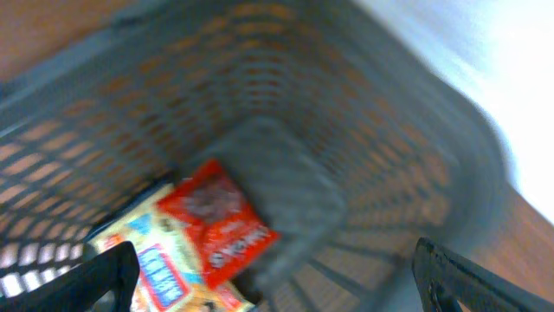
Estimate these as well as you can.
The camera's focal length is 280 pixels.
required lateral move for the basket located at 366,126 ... Right
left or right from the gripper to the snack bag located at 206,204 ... Left
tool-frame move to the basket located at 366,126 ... Right: 9.3 centimeters, then down: 3.0 centimeters, then forward: 21.2 centimeters
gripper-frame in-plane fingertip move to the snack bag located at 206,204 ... Left: 10.8 centimeters, then down: 17.6 centimeters
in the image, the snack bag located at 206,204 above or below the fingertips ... Above
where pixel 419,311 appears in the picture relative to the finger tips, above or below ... Below
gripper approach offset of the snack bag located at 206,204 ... 27.5 centimeters
